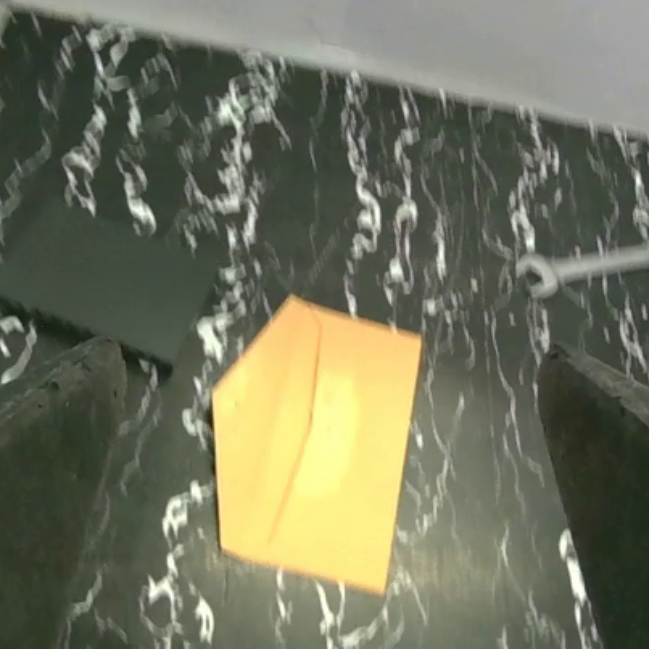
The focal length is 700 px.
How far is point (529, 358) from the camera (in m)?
0.66
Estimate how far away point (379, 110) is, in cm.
77.7
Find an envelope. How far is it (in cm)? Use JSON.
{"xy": [311, 400], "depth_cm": 58.4}
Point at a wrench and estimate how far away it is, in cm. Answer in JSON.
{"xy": [554, 271], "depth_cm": 71.5}
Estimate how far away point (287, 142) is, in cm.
72.2
